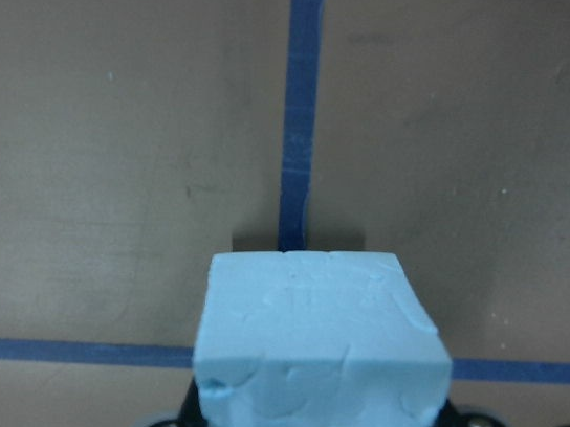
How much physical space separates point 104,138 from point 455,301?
0.449 feet

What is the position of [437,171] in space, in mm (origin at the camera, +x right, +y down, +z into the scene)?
(51, -14, 165)

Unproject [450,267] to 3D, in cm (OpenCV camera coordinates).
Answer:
(5.9, 1.9, 17.7)

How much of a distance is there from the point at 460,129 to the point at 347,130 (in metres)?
0.037

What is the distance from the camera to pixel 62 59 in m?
0.150

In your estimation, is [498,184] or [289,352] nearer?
[289,352]

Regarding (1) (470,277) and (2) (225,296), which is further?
(1) (470,277)

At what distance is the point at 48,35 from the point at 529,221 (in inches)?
6.69

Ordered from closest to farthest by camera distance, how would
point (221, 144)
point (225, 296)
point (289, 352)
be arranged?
point (289, 352)
point (225, 296)
point (221, 144)

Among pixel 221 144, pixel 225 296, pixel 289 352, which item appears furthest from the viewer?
pixel 221 144

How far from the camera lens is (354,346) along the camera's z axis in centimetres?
11.7

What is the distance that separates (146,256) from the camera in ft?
0.571

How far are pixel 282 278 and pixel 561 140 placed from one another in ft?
0.336

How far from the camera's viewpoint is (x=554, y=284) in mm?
180

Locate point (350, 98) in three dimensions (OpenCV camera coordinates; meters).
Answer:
(0.021, -0.037, 0.156)

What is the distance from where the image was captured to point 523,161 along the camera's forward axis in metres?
0.164

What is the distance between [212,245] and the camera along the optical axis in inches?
6.81

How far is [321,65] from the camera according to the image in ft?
0.500

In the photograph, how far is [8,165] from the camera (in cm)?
16.2

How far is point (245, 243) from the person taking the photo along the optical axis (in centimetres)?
17.3

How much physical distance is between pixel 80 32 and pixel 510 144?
142 millimetres

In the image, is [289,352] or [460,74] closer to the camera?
[289,352]

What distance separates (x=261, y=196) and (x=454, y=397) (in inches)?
4.46
